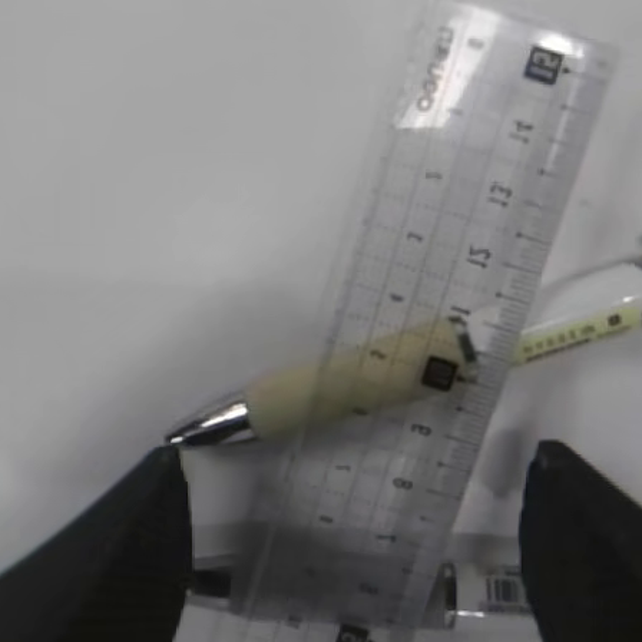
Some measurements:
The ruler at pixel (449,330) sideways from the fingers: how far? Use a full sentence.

The lateral shift required before the jaws line up with the ruler at pixel (449,330) is 1.6 centimetres right.

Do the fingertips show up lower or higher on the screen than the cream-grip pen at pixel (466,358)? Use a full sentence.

The fingertips are lower in the photo.

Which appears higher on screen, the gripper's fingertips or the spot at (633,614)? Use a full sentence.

In the image, the gripper's fingertips appear higher than the spot at (633,614).

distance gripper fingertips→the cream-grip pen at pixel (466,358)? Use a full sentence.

The distance separating the cream-grip pen at pixel (466,358) from the fingertips is 2.7 centimetres.

